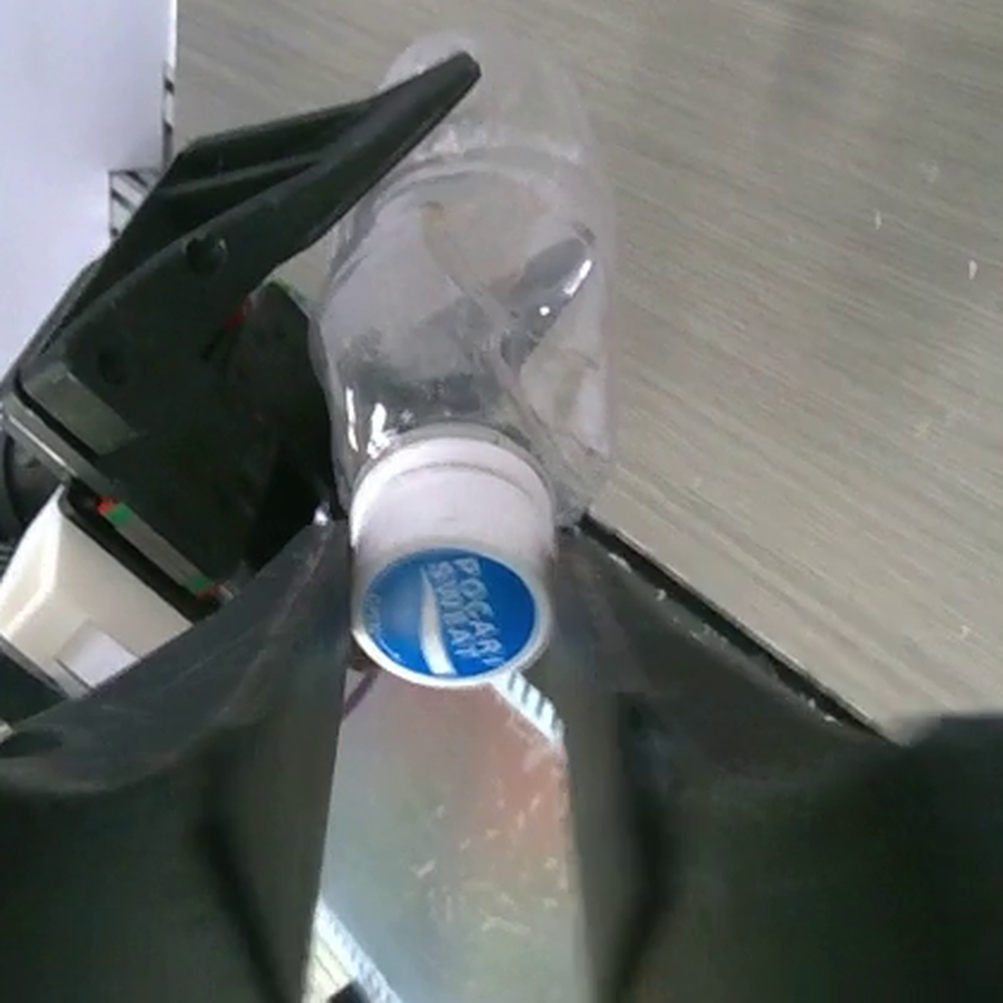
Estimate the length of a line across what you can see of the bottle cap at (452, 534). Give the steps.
True size: about 3.6 cm
Edges: (452, 438), (452, 686)
Size in the image = 686 - 438 = 248 px
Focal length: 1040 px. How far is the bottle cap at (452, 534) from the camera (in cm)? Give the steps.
Distance = focal length * true size / size in the image = 1040 * 3.6 / 248 = 15.1 cm
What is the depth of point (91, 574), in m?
0.196
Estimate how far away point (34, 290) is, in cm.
75.7
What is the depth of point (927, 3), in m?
0.310
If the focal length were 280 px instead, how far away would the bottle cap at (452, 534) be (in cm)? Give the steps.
Distance = focal length * true size / size in the image = 280 * 3.6 / 248 = 4.1 cm
